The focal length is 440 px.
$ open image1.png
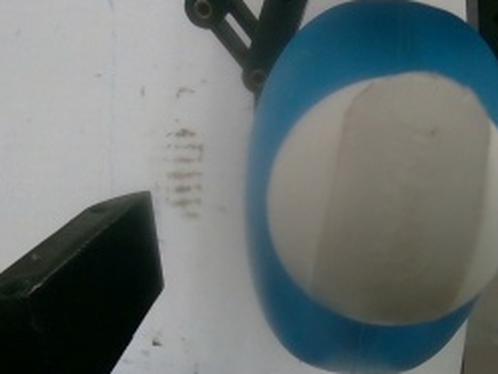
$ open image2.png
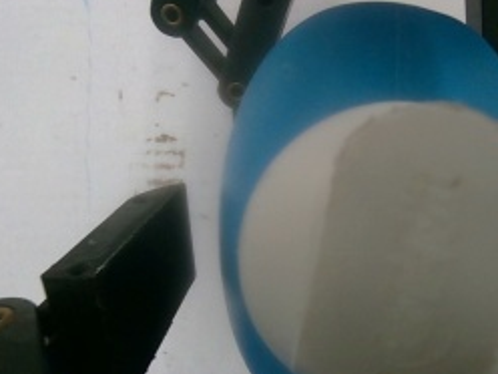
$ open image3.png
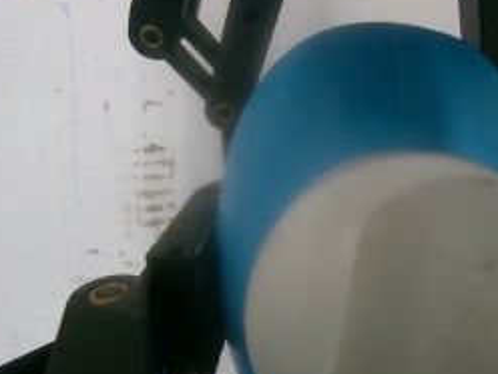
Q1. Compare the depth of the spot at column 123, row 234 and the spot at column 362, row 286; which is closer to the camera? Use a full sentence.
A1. Between the spot at column 123, row 234 and the spot at column 362, row 286, the one more in the foreground is the spot at column 362, row 286.

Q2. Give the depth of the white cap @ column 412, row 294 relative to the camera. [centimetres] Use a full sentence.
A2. The white cap @ column 412, row 294 sits 5.0 cm from the camera.

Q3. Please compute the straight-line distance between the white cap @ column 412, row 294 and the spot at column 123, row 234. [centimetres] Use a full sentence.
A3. A string stretched from the white cap @ column 412, row 294 to the spot at column 123, row 234 would measure 32.7 cm.

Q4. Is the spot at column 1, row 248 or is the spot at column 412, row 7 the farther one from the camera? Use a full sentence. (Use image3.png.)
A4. Of the spot at column 1, row 248 and the spot at column 412, row 7, the more distant from the viewpoint is the spot at column 1, row 248.

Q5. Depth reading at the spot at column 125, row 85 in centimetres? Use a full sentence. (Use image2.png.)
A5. The spot at column 125, row 85 has a depth from the camera of 35.3 cm.

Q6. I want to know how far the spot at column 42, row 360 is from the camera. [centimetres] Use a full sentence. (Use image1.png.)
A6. The camera's distance to the spot at column 42, row 360 comes out to 8.0 cm.

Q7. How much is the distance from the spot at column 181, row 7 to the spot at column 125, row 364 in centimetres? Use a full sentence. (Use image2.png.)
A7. Measured point to point, the spot at column 181, row 7 and the spot at column 125, row 364 are 7.4 cm apart.

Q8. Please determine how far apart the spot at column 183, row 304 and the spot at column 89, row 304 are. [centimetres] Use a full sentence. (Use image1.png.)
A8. A straight line from the spot at column 183, row 304 to the spot at column 89, row 304 would be 29.6 cm long.

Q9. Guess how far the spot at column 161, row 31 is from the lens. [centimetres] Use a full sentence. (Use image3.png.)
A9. The camera is separated from the spot at column 161, row 31 by 9.8 cm.

